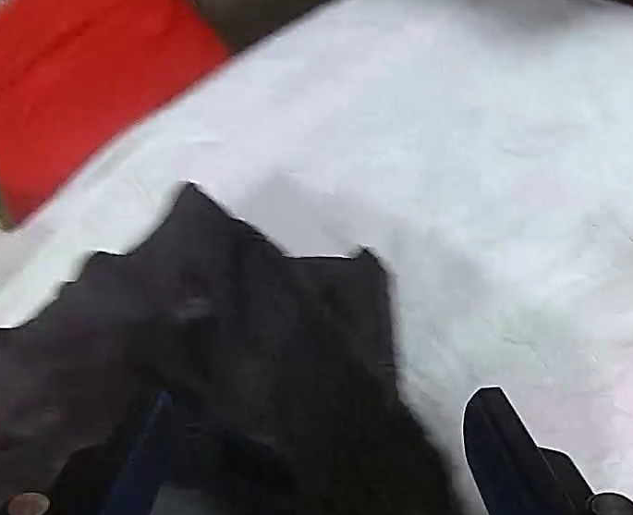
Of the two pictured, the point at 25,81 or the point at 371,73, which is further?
the point at 25,81

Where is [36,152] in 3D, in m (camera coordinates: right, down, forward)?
(-0.394, -0.146, 0.722)

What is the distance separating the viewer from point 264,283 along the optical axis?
0.252 meters

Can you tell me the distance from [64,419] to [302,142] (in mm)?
273

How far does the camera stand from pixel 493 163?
31.1 centimetres

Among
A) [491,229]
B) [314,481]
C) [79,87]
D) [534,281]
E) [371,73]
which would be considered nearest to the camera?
[314,481]

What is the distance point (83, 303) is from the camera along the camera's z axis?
32.0 cm

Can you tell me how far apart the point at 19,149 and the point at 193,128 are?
34.8 cm

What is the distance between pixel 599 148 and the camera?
0.276m

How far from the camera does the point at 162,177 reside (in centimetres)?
51.9

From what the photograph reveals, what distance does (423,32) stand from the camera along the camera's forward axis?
45.6 cm

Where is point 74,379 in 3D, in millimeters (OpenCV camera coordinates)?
(-124, 63, 269)

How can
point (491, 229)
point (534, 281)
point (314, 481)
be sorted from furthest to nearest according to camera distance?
point (491, 229) > point (534, 281) > point (314, 481)

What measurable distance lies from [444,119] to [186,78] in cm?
45.8

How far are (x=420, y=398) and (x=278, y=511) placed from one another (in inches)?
3.60

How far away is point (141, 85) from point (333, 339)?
2.002 ft

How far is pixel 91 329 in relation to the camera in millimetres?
302

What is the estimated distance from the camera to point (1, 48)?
75.7cm

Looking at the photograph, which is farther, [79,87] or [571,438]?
[79,87]

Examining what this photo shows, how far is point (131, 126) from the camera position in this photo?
70.3 centimetres

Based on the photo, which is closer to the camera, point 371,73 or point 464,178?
point 464,178

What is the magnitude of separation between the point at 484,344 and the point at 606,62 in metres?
0.215

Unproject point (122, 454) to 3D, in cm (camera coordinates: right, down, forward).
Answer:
(-3.4, 3.5, 9.1)
